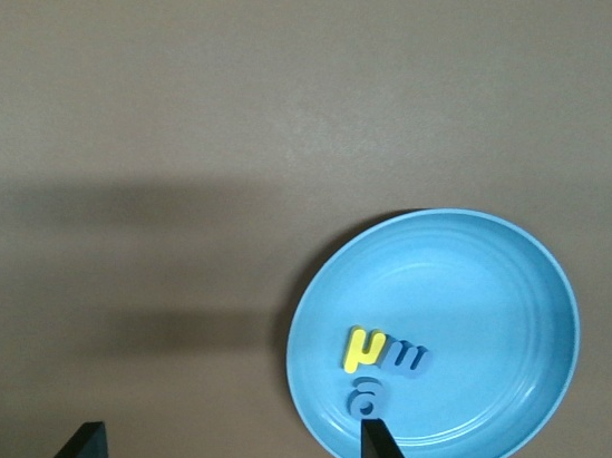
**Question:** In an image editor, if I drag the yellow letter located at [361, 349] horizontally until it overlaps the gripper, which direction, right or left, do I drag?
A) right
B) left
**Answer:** B

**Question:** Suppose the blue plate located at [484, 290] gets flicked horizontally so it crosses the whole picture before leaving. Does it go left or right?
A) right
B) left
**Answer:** B

